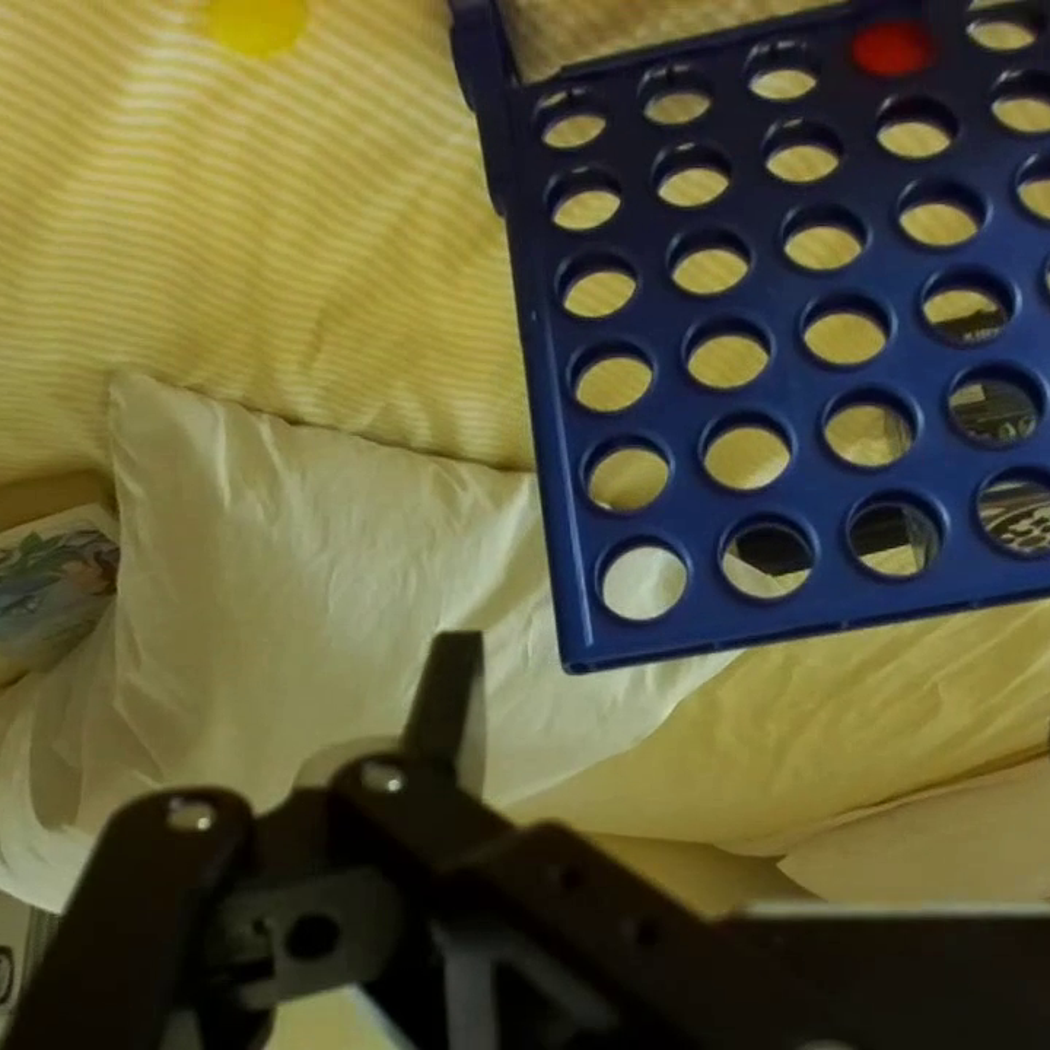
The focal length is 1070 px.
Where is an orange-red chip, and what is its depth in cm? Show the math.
Pixel: (894, 47)
Opposite edges: (852, 48), (932, 48)
Span in the image = 932 - 852 = 80 px
True span ≈ 2.4 cm
Depth = focal length × true span / span in the image = 1070 × 2.4 / 80 = 32.1 cm
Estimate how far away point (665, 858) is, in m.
1.82
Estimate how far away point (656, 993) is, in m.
0.08
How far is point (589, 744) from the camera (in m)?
0.69
